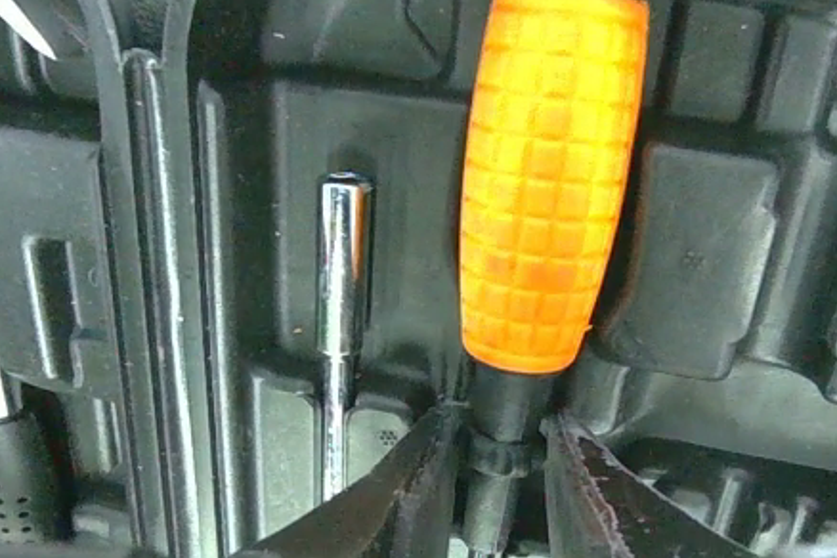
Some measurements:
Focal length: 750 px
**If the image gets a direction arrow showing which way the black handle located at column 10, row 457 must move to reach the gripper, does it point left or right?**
right

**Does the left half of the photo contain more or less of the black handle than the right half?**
more

